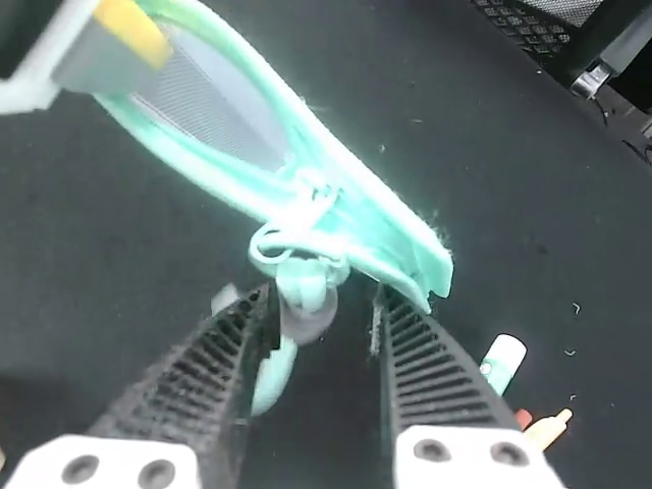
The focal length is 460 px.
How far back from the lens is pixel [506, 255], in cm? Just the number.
35
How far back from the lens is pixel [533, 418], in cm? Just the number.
30
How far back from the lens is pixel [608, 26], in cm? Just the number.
47
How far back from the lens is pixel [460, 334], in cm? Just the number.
32
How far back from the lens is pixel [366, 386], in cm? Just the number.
29
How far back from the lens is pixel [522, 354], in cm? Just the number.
31
